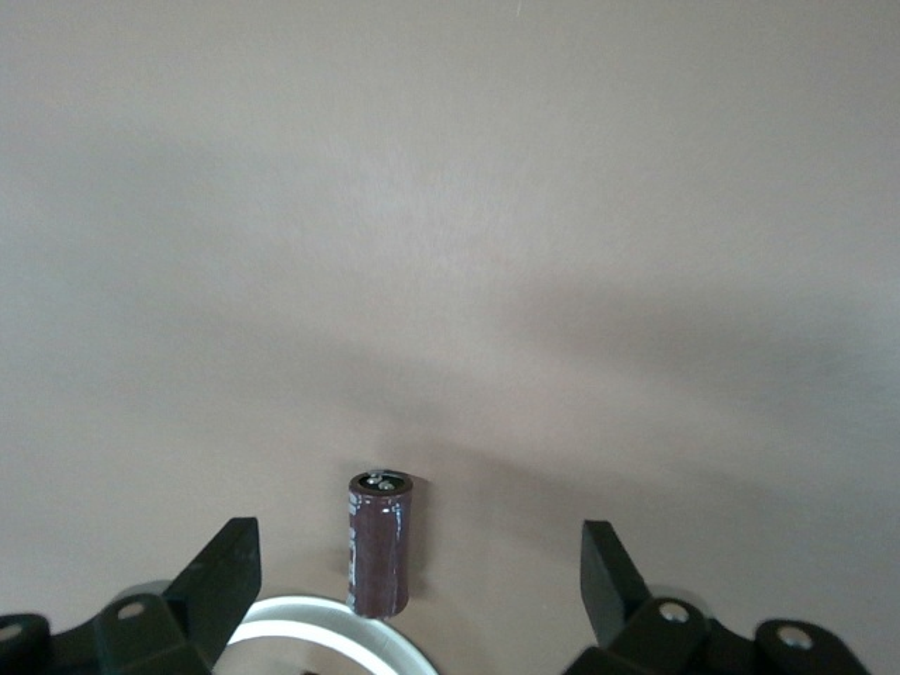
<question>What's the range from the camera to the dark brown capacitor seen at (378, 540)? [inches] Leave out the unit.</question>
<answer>9.6</answer>
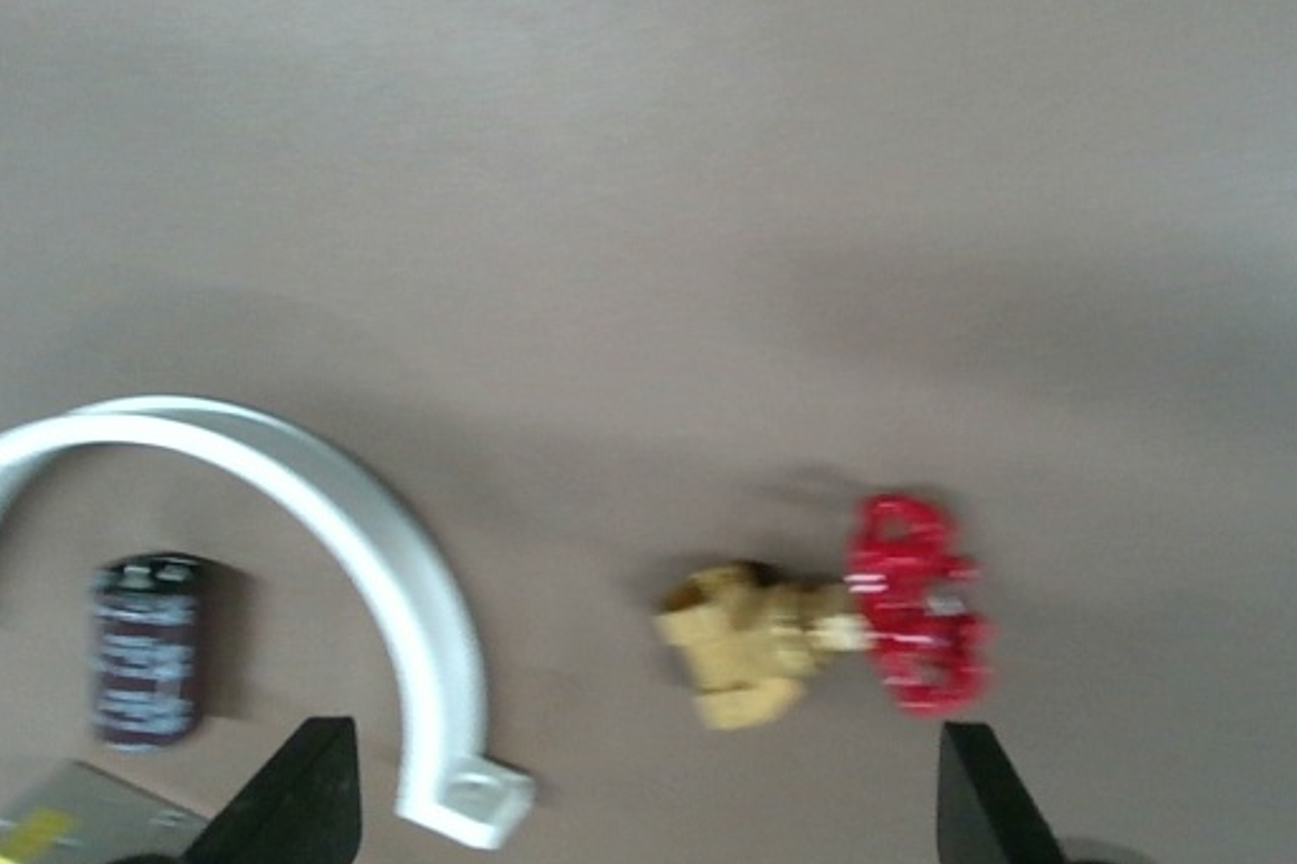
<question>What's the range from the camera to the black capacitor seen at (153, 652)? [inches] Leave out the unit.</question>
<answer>10.0</answer>
